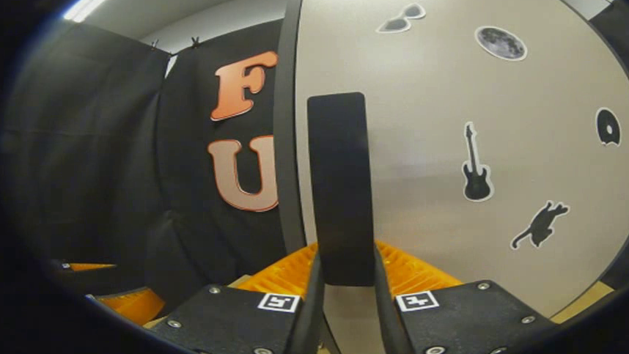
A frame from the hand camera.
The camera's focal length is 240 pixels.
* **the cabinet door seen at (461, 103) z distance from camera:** 12.7 cm
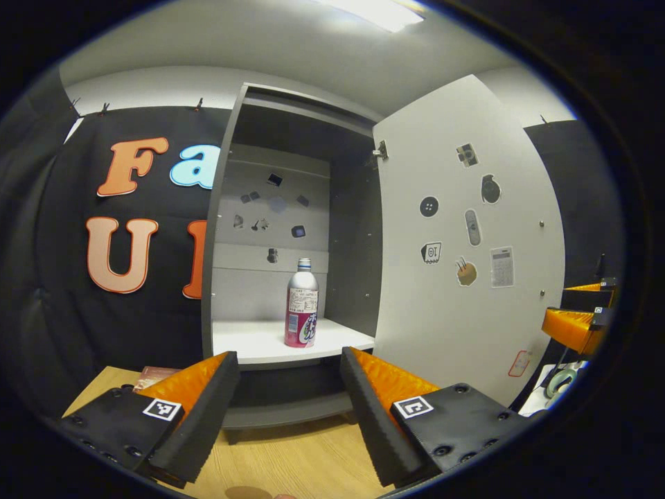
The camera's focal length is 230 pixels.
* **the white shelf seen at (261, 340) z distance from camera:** 39.7 cm
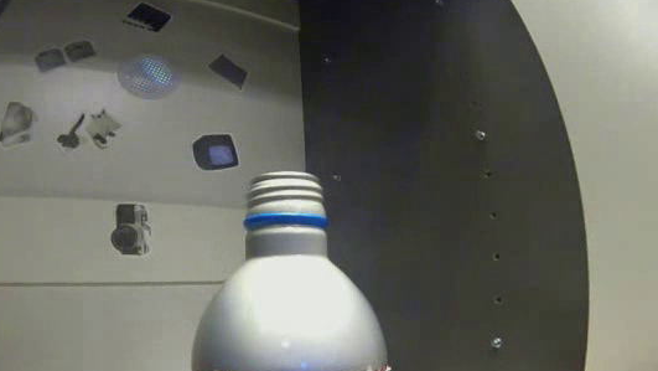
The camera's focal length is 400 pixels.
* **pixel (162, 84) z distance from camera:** 35.2 cm
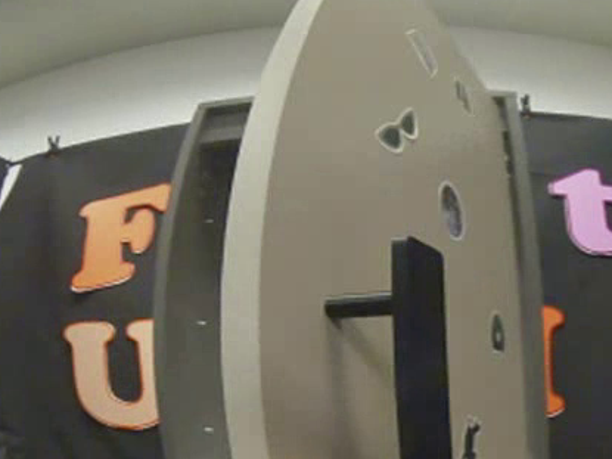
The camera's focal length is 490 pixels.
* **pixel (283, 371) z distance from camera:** 14.9 cm
